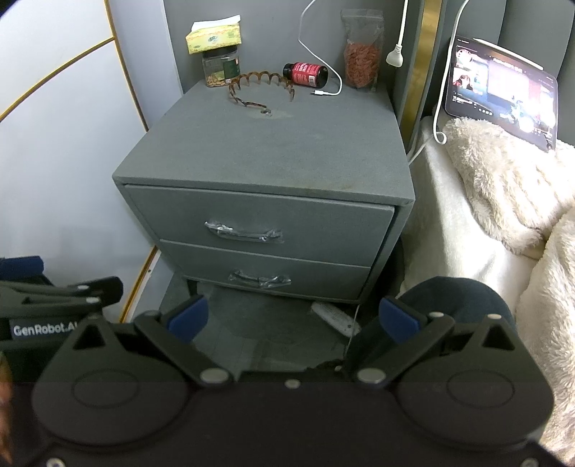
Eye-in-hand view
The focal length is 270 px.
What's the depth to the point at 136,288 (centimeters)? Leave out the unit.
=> 64.5
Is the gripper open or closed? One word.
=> Open
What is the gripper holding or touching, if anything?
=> The gripper isn't holding or touching anything.
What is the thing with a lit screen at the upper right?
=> A tablet
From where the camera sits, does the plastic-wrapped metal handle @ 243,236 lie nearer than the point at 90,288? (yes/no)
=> no
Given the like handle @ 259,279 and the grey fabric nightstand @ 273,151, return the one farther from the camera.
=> like handle
